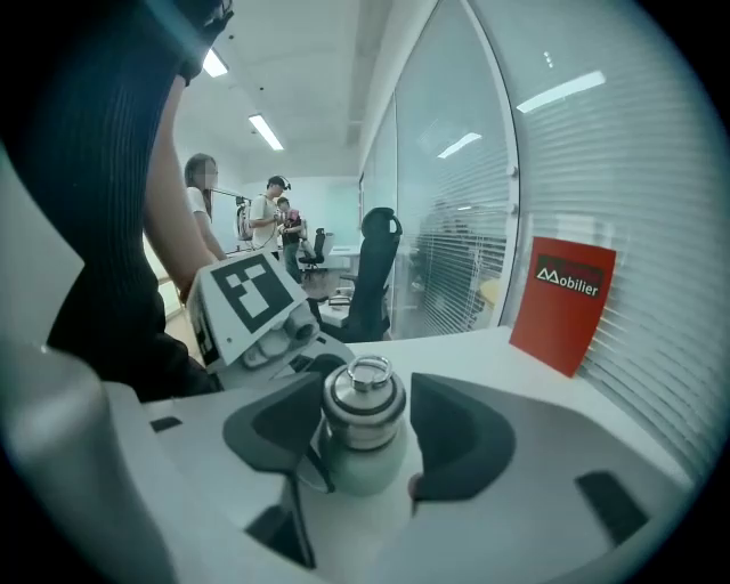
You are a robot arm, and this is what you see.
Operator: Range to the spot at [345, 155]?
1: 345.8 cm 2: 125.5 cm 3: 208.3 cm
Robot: 1
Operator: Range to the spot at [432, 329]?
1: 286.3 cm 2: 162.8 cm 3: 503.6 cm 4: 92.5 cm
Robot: 4
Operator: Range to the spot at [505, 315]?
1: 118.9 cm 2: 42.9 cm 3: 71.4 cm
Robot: 2
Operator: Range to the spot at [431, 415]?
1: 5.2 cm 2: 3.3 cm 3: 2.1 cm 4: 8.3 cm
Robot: 4
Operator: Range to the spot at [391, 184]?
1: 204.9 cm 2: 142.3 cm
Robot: 2
